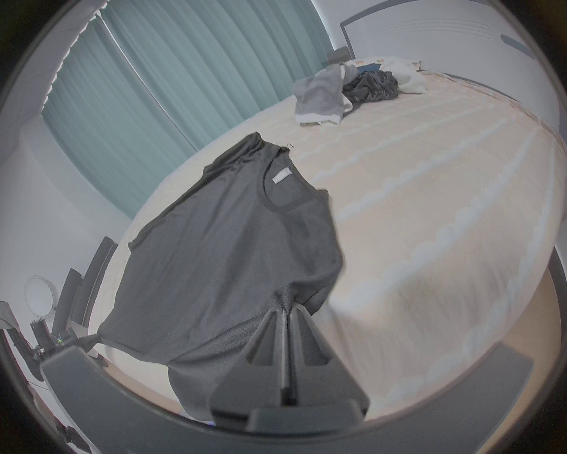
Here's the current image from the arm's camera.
Estimate, in the real 3D scene, the distance from pixel (217, 152) to pixel (256, 165). Tell me briefly.
Answer: My estimate is 0.441m.
Give me the depth of pixel (393, 221). Tell me briefly.
Answer: The camera is 0.118m from pixel (393, 221).
What's the 3D distance pixel (176, 302) to pixel (198, 266)? Tell me briefly.
Answer: That's roughly 0.062m.
What is the direct line distance between pixel (183, 288) and pixel (393, 221)? Tell me briefly.
Answer: Approximately 0.262m.
Where along the depth axis is pixel (217, 152), counting from the camera? Tell me briefly.
Answer: 0.615m or so.
How far does pixel (183, 288) lie from the point of view of this shot? Tell me briefly.
Answer: Looks like 0.182m.
How far does the camera sit from pixel (280, 108)? Tell me briefly.
Answer: Looks like 0.705m.
